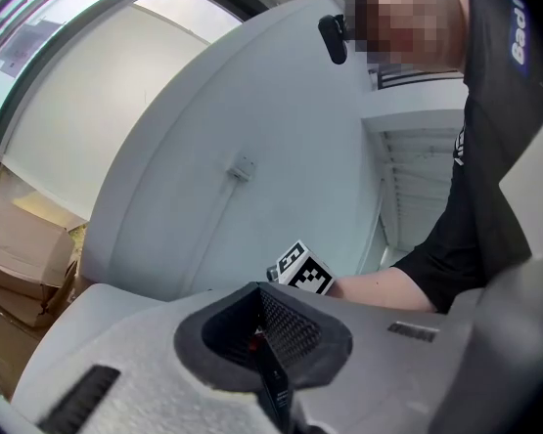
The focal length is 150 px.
**Guess how far the surface at x=134, y=153 is from the lens. Report lengths in cm.**
28.2 centimetres

**For this image, is the camera closer to the surface at x=184, y=294 or not, when compared with the surface at x=345, y=125?**
yes

**How far is the surface at x=338, y=248 from me, looking through this camera (cm)?**
117.2 centimetres

